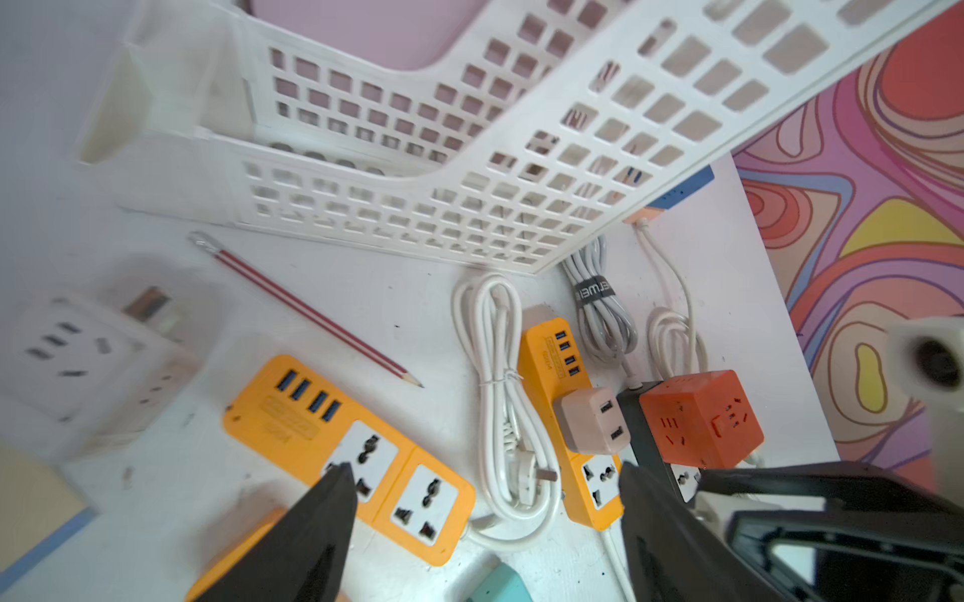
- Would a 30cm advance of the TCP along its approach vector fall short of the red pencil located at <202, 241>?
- No
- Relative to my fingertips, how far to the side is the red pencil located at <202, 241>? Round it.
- Left: 0.19m
